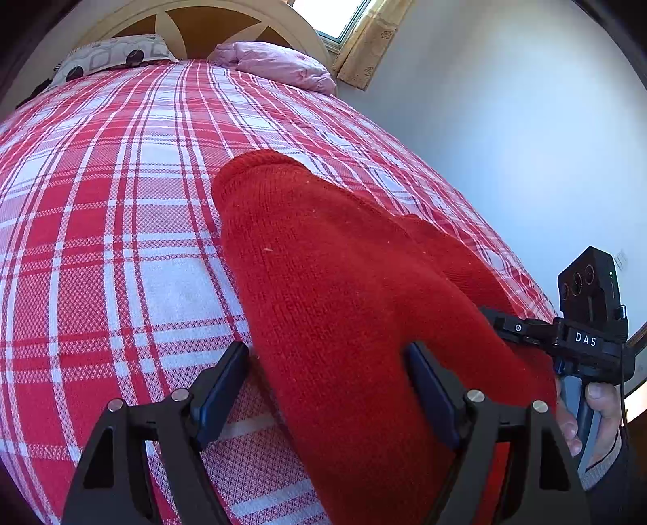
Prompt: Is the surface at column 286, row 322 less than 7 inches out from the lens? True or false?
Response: true

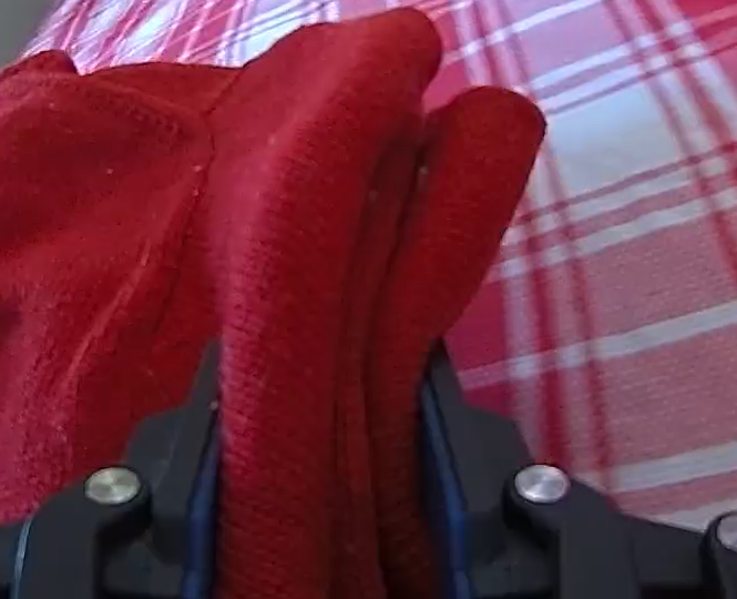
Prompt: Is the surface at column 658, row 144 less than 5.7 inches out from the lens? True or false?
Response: false

